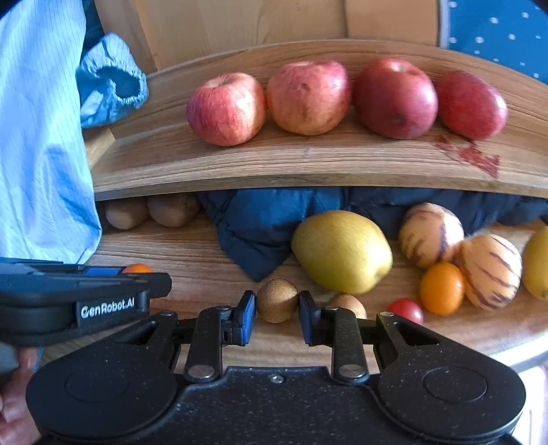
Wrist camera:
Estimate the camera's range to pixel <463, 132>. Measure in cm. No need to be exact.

15

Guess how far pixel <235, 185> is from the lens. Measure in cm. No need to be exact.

17

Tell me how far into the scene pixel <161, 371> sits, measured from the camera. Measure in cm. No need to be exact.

5

